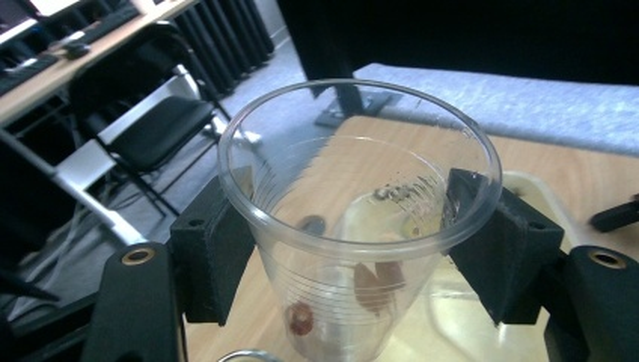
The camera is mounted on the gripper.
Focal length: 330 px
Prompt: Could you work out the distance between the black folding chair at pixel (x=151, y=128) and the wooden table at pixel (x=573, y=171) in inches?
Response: 51.2 inches

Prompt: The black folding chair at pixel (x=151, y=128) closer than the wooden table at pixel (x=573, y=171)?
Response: No

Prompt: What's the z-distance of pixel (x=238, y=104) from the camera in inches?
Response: 83.3 inches

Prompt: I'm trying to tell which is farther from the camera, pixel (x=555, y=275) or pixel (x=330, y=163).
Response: Pixel (x=330, y=163)

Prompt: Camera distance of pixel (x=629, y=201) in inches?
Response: 13.7 inches

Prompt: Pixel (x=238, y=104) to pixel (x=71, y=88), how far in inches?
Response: 46.9 inches

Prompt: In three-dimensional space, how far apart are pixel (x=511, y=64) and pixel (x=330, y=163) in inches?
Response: 53.4 inches

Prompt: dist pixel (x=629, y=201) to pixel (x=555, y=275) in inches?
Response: 15.5 inches

